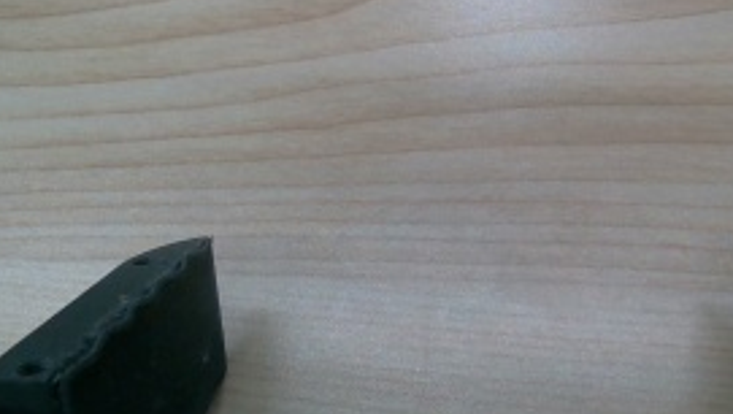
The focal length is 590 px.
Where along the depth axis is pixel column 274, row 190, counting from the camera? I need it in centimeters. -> 12.2 cm
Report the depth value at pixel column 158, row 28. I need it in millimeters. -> 147 mm
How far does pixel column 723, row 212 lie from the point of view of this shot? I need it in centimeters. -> 10.9 cm
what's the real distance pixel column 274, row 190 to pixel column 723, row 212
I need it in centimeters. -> 9.0 cm
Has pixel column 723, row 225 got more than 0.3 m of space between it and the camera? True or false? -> false
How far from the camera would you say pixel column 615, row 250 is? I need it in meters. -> 0.107 m
